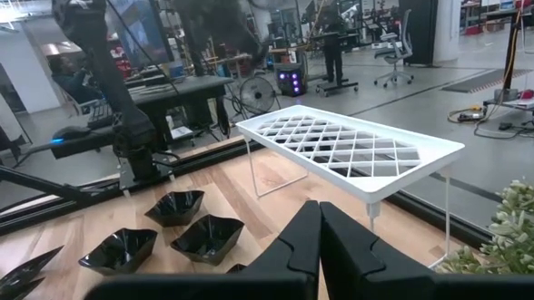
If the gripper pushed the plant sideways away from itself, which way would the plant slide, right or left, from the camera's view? Right.
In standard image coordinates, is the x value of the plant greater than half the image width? Yes.
